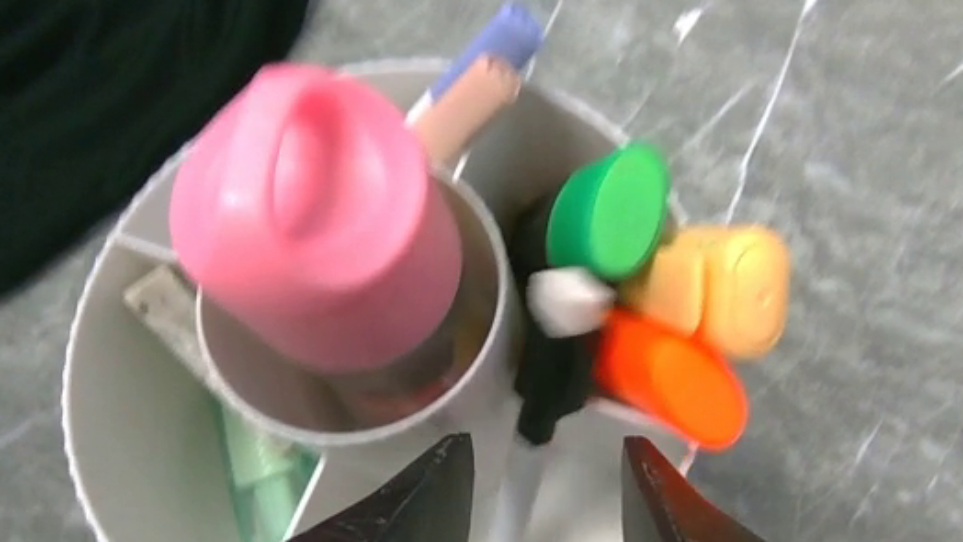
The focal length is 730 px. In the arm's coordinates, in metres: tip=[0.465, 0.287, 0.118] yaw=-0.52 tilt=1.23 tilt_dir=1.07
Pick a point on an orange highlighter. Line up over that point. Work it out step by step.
Orange highlighter: pixel (668, 375)
Spot straight below the gripper: (547, 465)
Error right in the picture ≈ 0.025 m
Error up in the picture ≈ 0.010 m
Picture right, in the arm's axes = (cos(yaw), sin(yaw)) = (cos(-0.52), sin(-0.52)) = (0.868, -0.497)
Picture up, in the arm's axes = (-sin(yaw), cos(yaw)) = (0.497, 0.868)
Move = error right × picture right + error up × picture up = 0.025 × (0.868, -0.497) + 0.010 × (0.497, 0.868) = (0.027, -0.004) m
Target = tip + move = (0.465, 0.287) + (0.027, -0.004) = (0.492, 0.283) m
Length of the move = √(0.027² + (-0.004)²) = 0.027 m
Lined up before moving (within 0.02 m)? 0.027 ≥ 0.02, so no
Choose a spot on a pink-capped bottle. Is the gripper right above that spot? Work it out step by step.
Pink-capped bottle: pixel (317, 228)
Spot straight below the gripper: (547, 465)
Error right in the picture ≈ -0.027 m
Error up in the picture ≈ 0.019 m
Picture right, in the arm's axes = (cos(yaw), sin(yaw)) = (cos(-0.52), sin(-0.52)) = (0.868, -0.497)
Picture up, in the arm's axes = (-sin(yaw), cos(yaw)) = (0.497, 0.868)
Move = error right × picture right + error up × picture up = -0.027 × (0.868, -0.497) + 0.019 × (0.497, 0.868) = (-0.014, 0.030) m
Target = tip + move = (0.465, 0.287) + (-0.014, 0.030) = (0.451, 0.317) m
Length of the move = √((-0.014)² + 0.030²) = 0.033 m
Lined up (within 0.02 m)? 0.033 ≥ 0.02, so no
